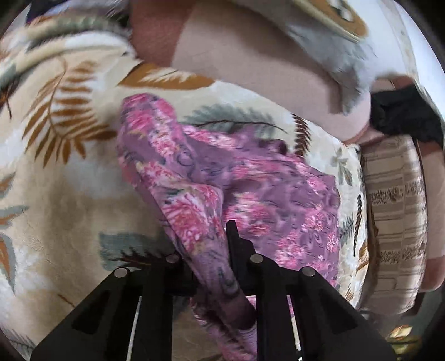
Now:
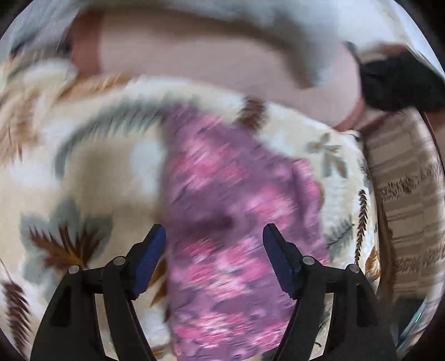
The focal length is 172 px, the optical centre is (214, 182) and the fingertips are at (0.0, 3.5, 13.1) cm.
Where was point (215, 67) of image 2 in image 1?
[280, 87]
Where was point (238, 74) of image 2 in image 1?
[294, 96]
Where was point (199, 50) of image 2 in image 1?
[275, 72]
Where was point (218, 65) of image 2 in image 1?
[283, 87]
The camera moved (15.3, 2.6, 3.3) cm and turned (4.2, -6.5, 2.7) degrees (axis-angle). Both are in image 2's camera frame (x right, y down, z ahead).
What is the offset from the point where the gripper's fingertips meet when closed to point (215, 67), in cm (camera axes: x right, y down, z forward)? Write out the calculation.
Match in image 1: (280, 87)
Lens distortion: too large to triangulate
Depth ≈ 24.7 cm
Right of the camera ≈ 0.2 cm
Down from the camera ≈ -19.9 cm
From the fingertips = (right, down, depth) − fingertips = (0.2, -19.9, 24.7) − (0.0, 3.5, 13.1) = (0.2, -23.4, 11.6) cm
Would closing now pinch that exact spot? no
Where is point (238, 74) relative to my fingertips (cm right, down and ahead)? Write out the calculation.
Match in image 1: (294, 96)
Lens distortion: too large to triangulate
Depth ≈ 26.1 cm
Right of the camera ≈ 4.3 cm
Down from the camera ≈ -19.4 cm
From the fingertips = (right, down, depth) − fingertips = (4.3, -19.4, 26.1) − (0.0, 3.5, 13.1) = (4.3, -22.9, 13.0) cm
Would closing now pinch that exact spot? no
